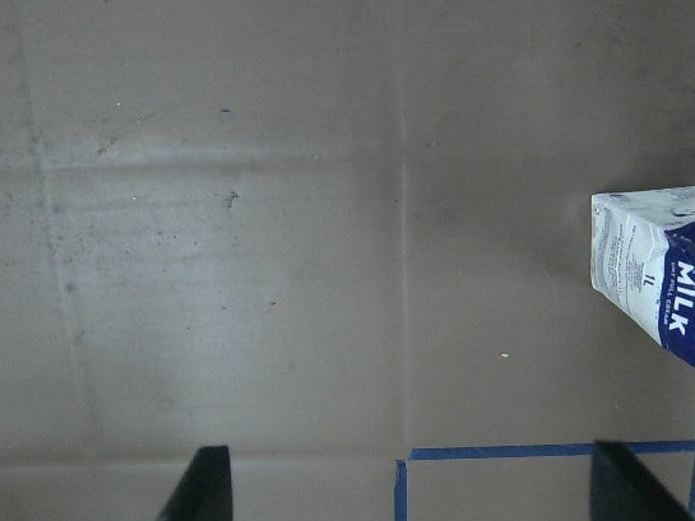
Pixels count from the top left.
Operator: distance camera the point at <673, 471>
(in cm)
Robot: 46.7 centimetres
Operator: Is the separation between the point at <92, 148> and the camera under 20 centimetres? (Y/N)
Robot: N
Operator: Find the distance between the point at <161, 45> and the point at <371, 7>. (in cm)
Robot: 14.3 centimetres
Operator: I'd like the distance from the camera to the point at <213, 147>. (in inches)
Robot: 16.2 inches
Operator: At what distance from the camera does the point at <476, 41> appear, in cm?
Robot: 38.6 centimetres
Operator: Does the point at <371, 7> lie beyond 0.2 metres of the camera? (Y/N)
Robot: Y
